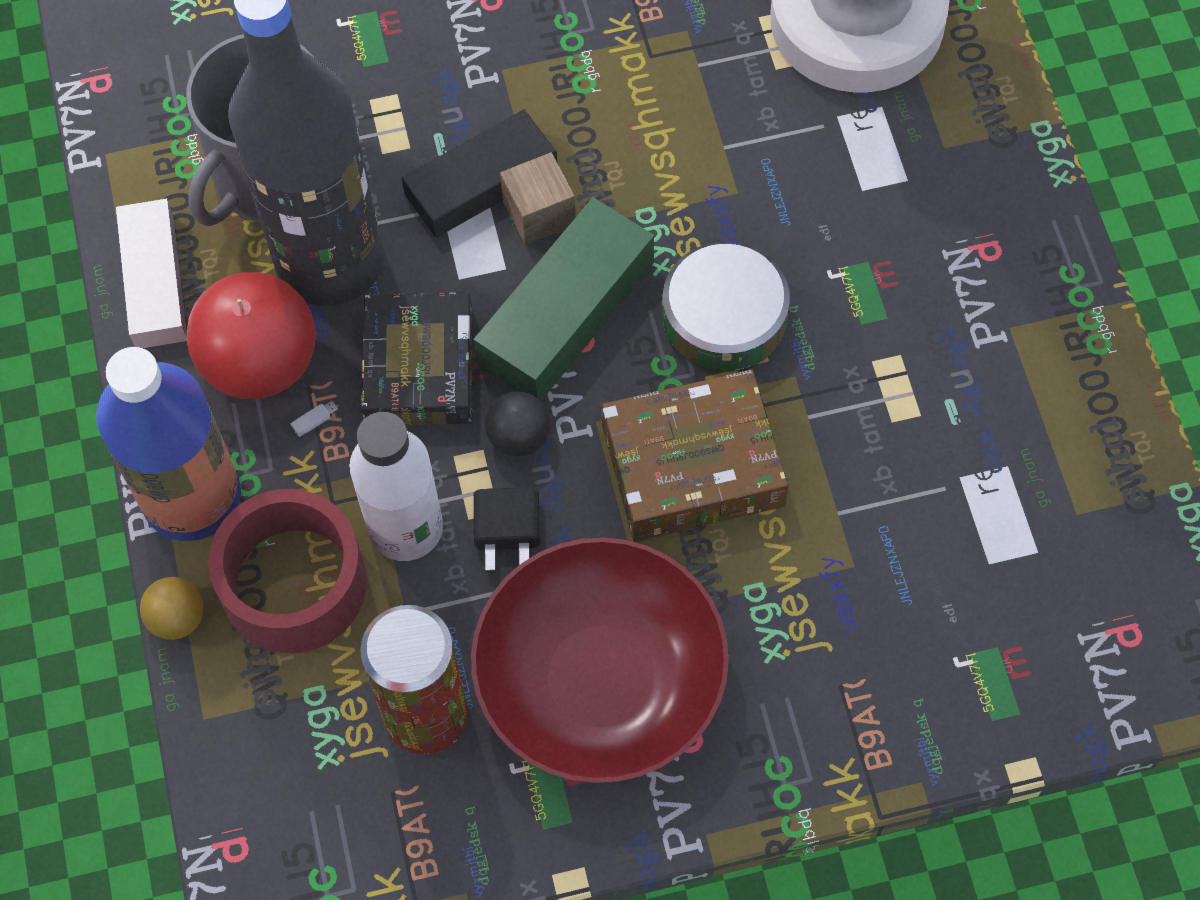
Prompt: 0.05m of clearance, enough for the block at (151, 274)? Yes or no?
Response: yes

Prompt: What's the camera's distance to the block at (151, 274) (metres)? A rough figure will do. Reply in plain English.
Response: Roughly 1.5m.

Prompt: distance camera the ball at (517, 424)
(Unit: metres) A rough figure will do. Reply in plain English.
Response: About 1.4m from the camera.

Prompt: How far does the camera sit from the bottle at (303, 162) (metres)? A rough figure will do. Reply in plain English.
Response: It's 1.3m away.

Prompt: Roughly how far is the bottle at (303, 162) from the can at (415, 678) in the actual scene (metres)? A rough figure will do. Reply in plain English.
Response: Around 0.3m.

